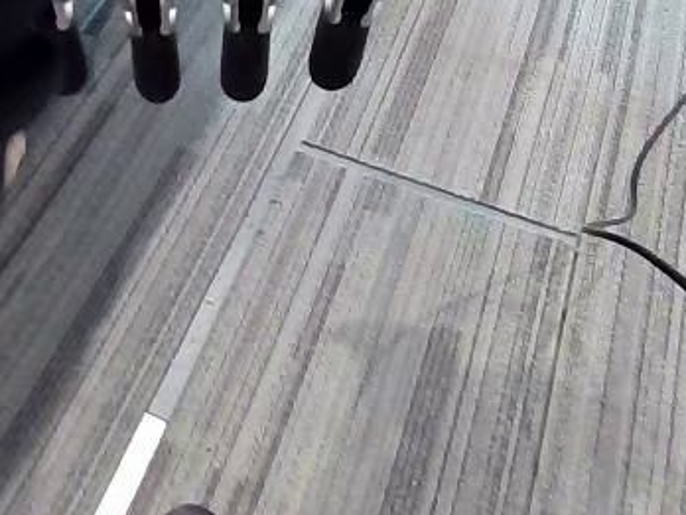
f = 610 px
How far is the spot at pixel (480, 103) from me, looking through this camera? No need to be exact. 28 inches
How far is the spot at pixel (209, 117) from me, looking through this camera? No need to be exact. 26 inches
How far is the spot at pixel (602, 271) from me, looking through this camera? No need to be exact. 26 inches
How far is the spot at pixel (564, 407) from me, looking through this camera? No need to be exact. 24 inches
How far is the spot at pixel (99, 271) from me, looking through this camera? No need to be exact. 23 inches
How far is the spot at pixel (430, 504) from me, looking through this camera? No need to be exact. 22 inches
